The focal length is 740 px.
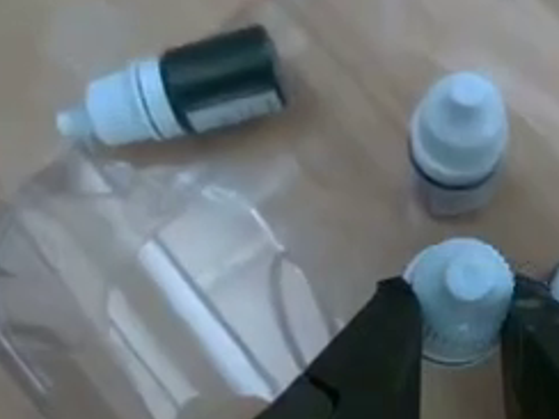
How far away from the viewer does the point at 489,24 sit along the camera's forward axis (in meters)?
0.177

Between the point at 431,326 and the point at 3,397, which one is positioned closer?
the point at 431,326

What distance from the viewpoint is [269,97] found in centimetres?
16.2

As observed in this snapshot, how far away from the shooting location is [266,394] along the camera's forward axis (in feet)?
0.539

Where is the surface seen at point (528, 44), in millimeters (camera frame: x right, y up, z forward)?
(61, 40, 174)

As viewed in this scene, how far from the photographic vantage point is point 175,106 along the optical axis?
0.162 metres

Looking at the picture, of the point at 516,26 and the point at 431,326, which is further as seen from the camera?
the point at 516,26

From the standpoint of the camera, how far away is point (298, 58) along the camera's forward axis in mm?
182

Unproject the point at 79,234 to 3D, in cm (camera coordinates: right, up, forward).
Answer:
(-4.5, -0.6, 17.9)

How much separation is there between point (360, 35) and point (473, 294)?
101 mm

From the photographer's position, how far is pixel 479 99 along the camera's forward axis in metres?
0.125

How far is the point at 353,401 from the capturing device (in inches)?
2.73

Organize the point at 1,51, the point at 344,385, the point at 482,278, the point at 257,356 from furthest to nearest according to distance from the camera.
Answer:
the point at 1,51, the point at 257,356, the point at 482,278, the point at 344,385

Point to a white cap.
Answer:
(122,106)

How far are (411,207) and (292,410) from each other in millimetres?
107

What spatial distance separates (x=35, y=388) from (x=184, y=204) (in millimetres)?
51

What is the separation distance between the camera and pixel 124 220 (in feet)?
0.585
